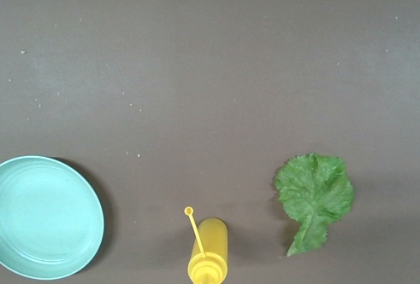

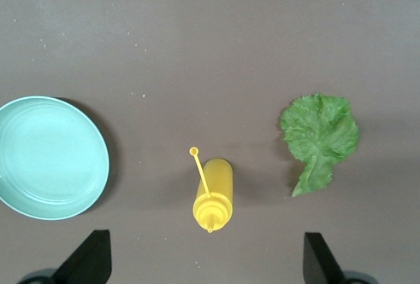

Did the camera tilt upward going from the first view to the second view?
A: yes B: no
B
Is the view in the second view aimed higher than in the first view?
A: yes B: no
B
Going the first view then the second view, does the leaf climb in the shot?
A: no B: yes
B
